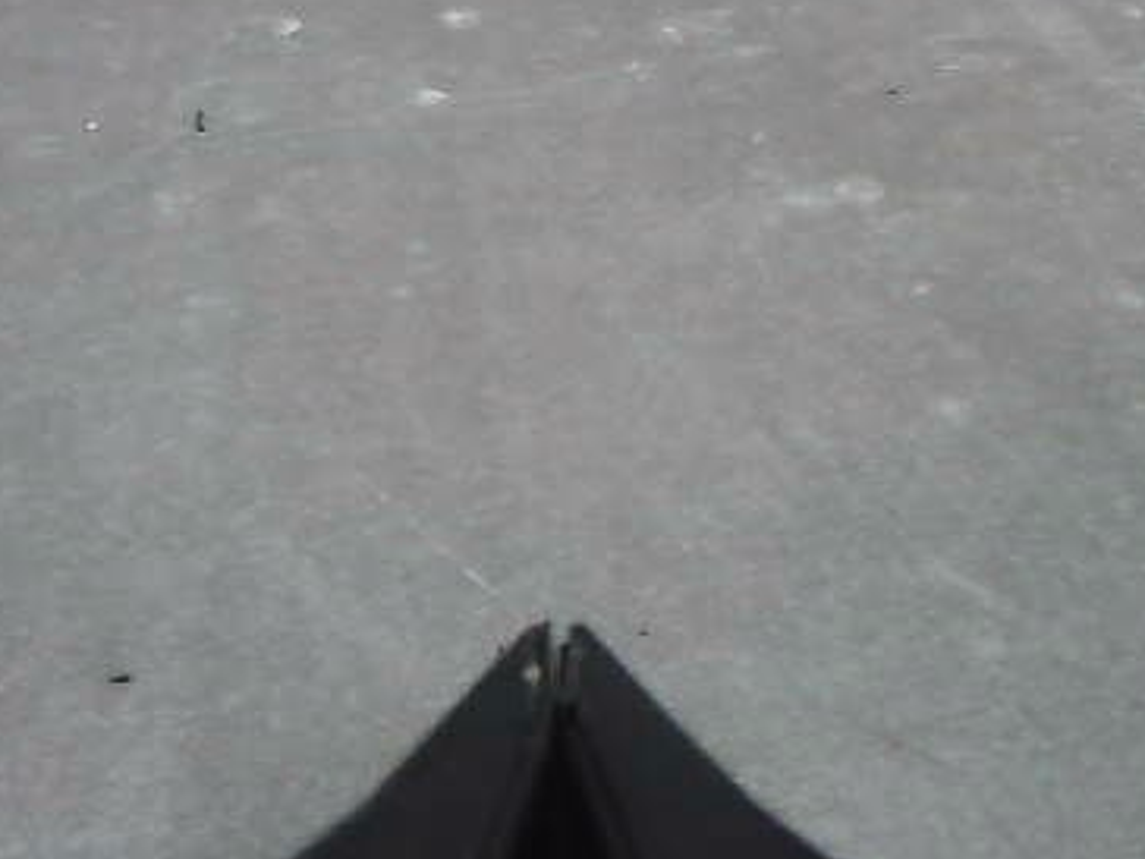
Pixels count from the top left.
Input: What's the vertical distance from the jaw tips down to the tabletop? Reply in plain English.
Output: I'd estimate 10.1 cm.
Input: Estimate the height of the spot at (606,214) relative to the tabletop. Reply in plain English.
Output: It's 0.0 cm up.
